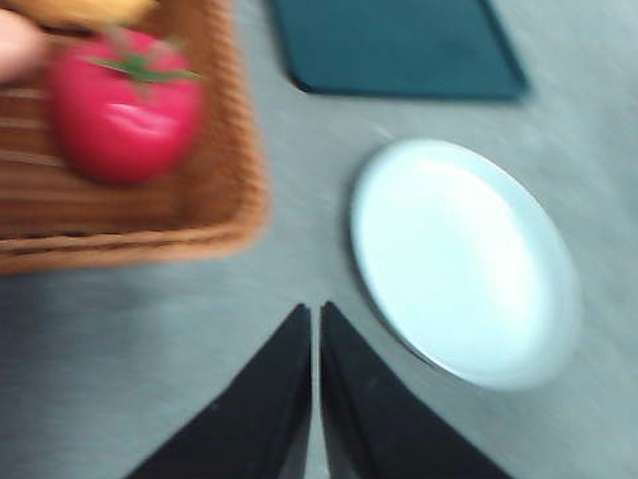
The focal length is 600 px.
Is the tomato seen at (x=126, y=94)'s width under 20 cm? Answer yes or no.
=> yes
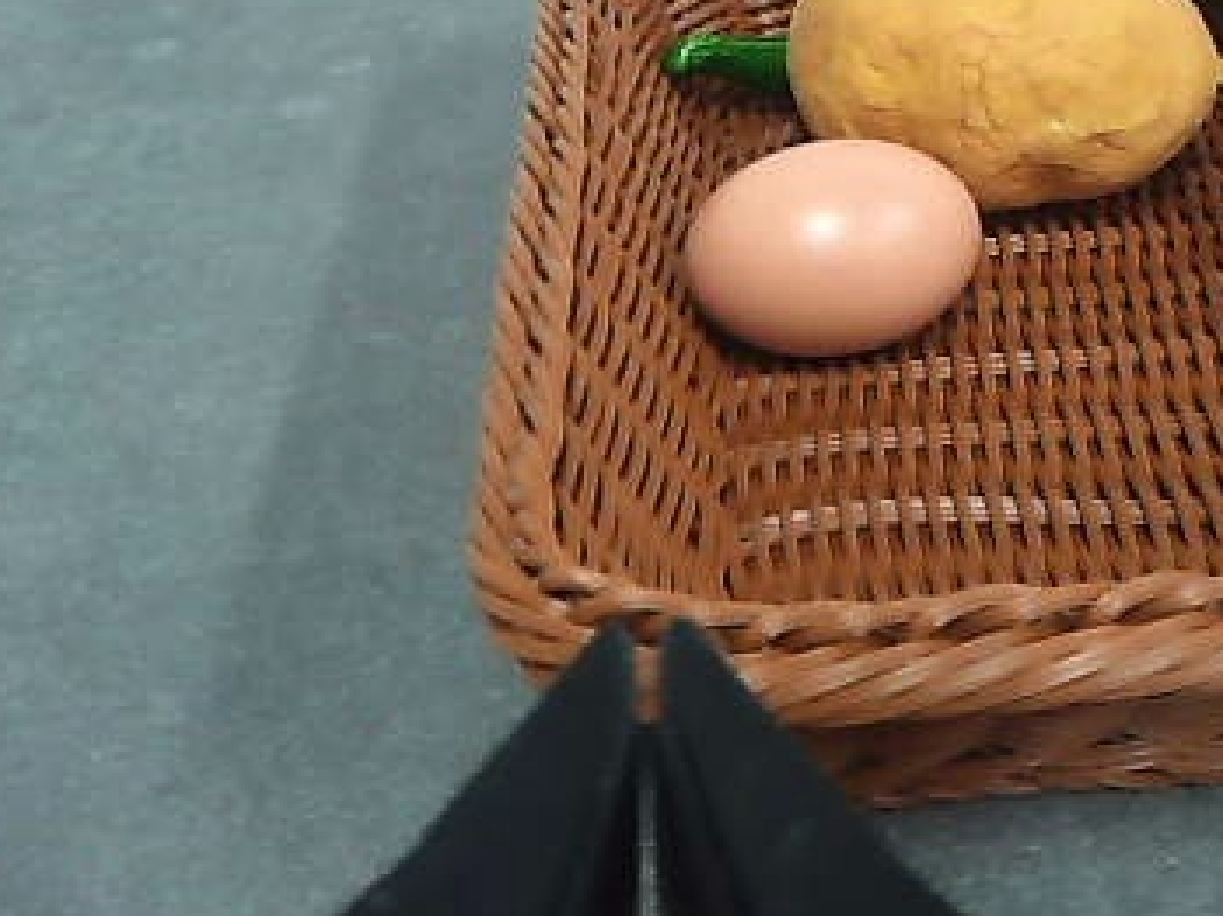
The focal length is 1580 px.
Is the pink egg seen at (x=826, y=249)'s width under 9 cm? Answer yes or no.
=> yes
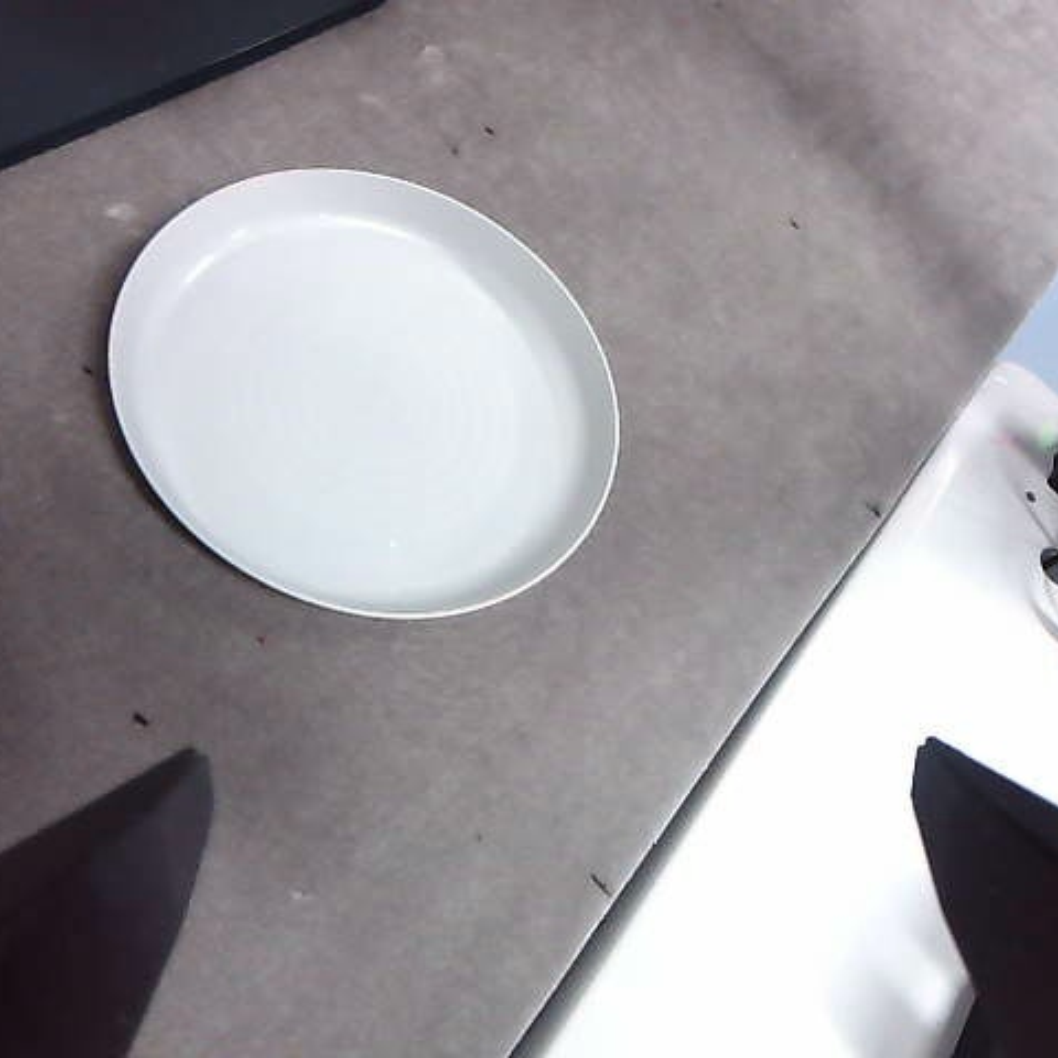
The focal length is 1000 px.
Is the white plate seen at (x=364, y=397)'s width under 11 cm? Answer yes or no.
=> no
